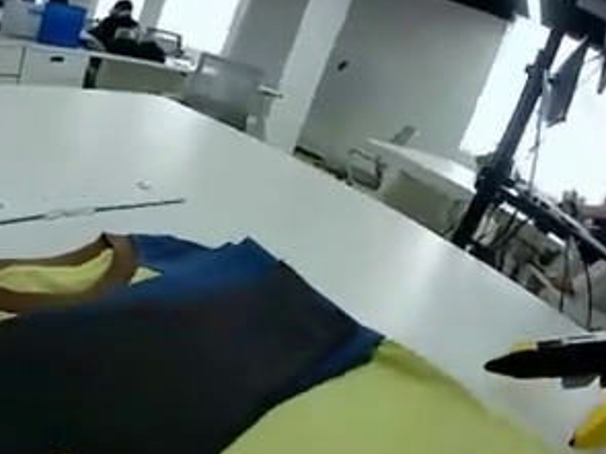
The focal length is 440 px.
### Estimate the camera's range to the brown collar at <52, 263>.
24.6 cm

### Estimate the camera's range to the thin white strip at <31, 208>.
30.7 cm

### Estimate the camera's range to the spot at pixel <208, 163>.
61.0 cm

